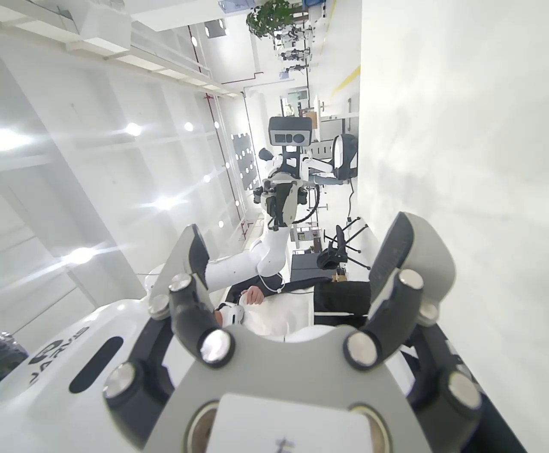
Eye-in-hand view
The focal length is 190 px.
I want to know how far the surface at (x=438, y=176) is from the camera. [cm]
I'd estimate 22.4 centimetres.

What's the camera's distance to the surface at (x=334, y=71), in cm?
Close to 357.3 centimetres.

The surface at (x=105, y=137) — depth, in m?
Looks like 3.754 metres.

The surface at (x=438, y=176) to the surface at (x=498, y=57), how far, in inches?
4.3 inches or so.

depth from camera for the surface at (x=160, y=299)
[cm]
7.8 centimetres from the camera.

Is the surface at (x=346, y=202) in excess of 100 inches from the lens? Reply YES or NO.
YES

